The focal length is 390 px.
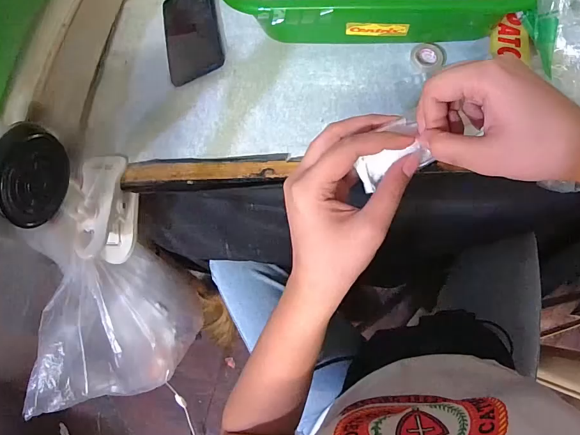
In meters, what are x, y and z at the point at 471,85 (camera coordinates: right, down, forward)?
(0.101, -0.077, 0.198)

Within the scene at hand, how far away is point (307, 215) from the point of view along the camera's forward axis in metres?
0.260

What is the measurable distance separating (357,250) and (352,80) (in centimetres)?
28.0

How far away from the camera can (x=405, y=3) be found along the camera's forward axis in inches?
13.44

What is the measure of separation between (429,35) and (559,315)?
3.250 ft

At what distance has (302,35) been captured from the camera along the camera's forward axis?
0.439 meters

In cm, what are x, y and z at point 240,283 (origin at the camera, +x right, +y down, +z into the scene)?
(-8.1, 10.1, 60.8)

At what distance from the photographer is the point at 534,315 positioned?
555 millimetres

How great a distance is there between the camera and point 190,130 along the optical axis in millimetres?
485

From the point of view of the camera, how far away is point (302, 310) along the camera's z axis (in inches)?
11.45

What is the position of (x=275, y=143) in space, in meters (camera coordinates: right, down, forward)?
(-0.019, -0.086, 0.462)

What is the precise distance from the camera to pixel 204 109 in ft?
1.607

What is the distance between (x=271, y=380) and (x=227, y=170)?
0.247 m

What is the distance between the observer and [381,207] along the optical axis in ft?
0.839

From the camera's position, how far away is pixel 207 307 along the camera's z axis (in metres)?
1.109
